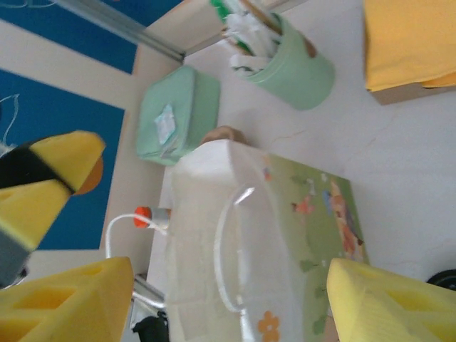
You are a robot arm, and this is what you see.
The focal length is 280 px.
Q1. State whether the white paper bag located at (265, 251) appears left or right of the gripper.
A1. Confirmed: right.

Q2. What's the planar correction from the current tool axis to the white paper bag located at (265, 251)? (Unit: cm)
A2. You'd move 3.2 cm right and 10.4 cm down.

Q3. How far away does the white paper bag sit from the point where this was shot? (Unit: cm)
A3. Roughly 25.0 cm.

